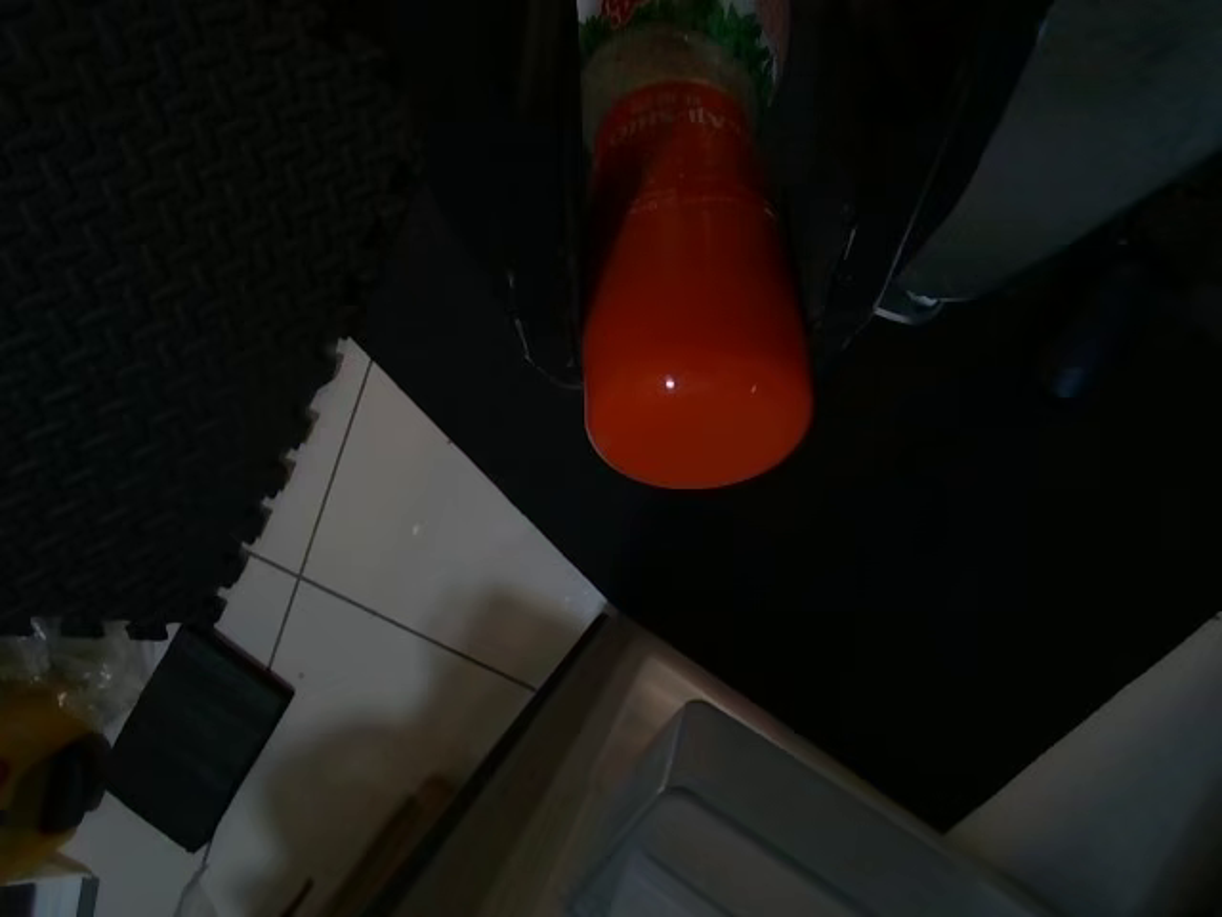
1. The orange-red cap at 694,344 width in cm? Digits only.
2
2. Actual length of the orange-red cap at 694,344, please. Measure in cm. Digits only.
5
